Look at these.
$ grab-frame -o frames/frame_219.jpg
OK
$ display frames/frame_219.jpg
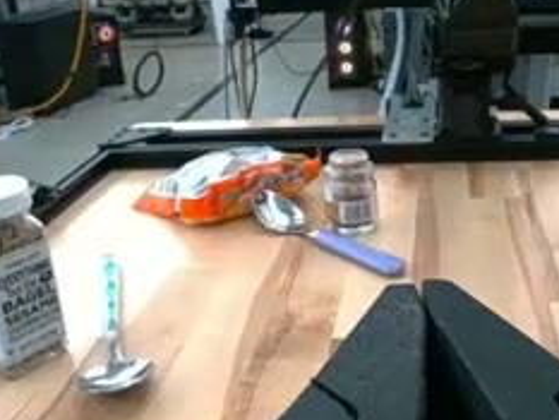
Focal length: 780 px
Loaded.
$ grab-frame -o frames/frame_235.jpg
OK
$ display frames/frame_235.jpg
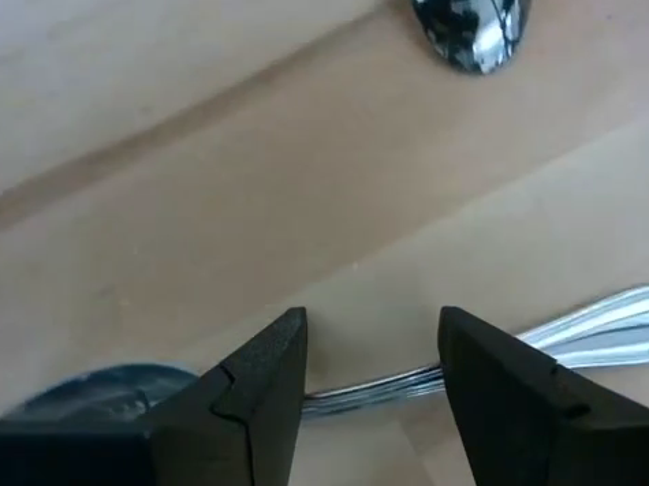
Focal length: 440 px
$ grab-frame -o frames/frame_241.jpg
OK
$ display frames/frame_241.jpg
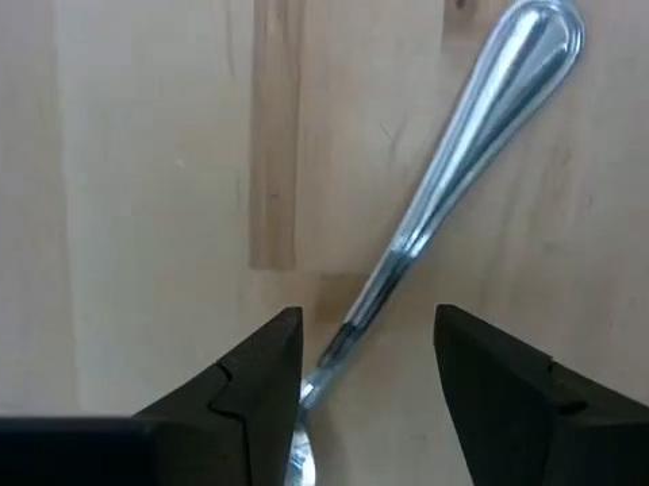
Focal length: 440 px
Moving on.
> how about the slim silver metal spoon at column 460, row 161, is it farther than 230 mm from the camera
Nope
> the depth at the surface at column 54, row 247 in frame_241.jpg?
About 109 mm
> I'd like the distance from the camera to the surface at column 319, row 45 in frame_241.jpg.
About 102 mm
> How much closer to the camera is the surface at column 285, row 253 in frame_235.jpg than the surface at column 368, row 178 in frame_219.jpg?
502 mm
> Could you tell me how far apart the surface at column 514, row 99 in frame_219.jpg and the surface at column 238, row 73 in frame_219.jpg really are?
About 760 mm
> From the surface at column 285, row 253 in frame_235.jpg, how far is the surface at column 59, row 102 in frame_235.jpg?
About 59 mm
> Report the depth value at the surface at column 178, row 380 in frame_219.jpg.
About 444 mm
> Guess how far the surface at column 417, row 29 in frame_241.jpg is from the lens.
About 103 mm
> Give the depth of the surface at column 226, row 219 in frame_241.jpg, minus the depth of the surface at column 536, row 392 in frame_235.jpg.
45 mm
